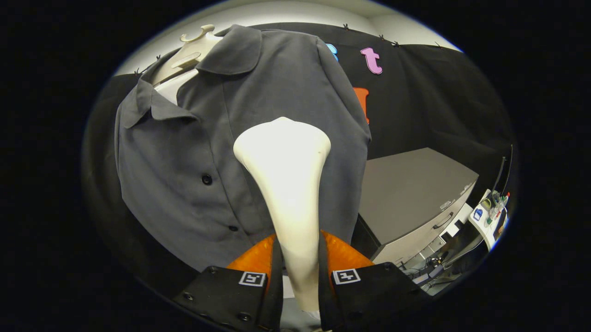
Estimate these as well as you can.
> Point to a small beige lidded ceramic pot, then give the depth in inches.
no small beige lidded ceramic pot in view
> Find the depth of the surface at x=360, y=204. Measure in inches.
about 11.6 inches
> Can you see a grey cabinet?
yes
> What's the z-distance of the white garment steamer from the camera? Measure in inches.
about 4.8 inches
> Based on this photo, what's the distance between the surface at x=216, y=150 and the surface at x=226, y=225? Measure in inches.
about 4.9 inches
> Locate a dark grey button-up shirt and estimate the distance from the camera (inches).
x=184, y=152, 5.8 inches
